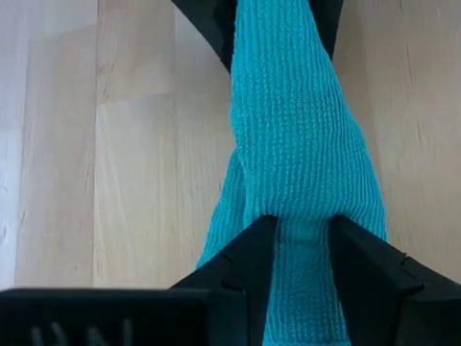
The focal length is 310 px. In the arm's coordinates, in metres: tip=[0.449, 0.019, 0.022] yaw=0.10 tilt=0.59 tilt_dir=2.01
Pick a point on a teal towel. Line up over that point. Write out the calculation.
Teal towel: pixel (302, 179)
Where the gripper would land: (304, 230)
Error right in the picture ≈ 0.001 m
Error up in the picture ≈ 0.016 m
Picture right, in the arm's axes = (cos(yaw), sin(yaw)) = (cos(0.10), sin(0.10)) = (0.995, 0.100)
Picture up, in the arm's axes = (-sin(yaw), cos(yaw)) = (-0.100, 0.995)
Move = error right × picture right + error up × picture up = 0.001 × (0.995, 0.100) + 0.016 × (-0.100, 0.995) = (-0.001, 0.016) m
Goal = tip + move = (0.449, 0.019) + (-0.001, 0.016) = (0.448, 0.035) m
Distance to move = √((-0.001)² + 0.016²) = 0.016 m
Lined up before moving (within 0.02 m)? 0.016 < 0.02, so yes
